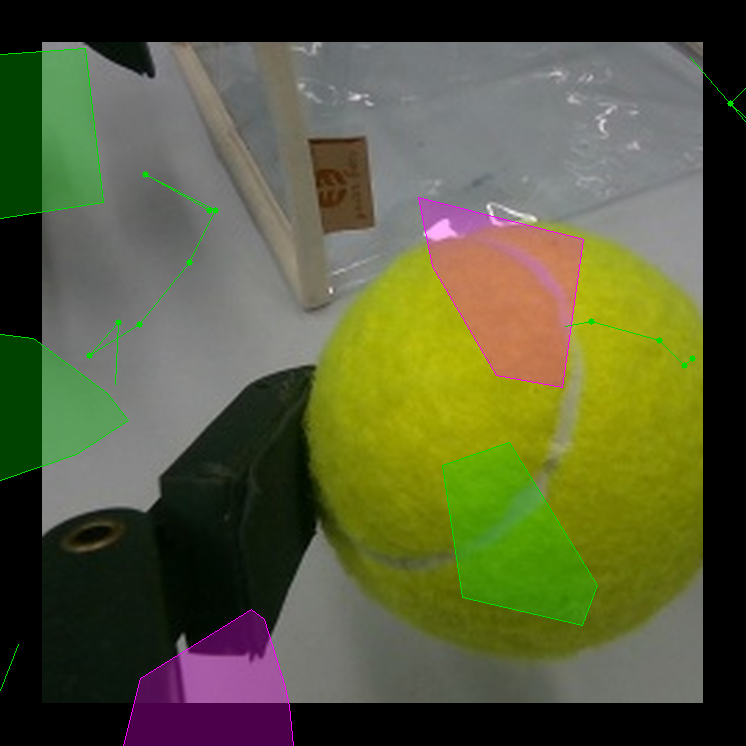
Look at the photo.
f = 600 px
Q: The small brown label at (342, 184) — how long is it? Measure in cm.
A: End to end, the small brown label at (342, 184) spans about 2.8cm.
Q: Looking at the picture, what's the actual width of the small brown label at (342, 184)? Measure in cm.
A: Edge to edge, the small brown label at (342, 184) spans 1.7cm.
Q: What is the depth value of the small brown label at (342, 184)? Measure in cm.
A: Measured from the camera, the small brown label at (342, 184) is 19.0cm away.
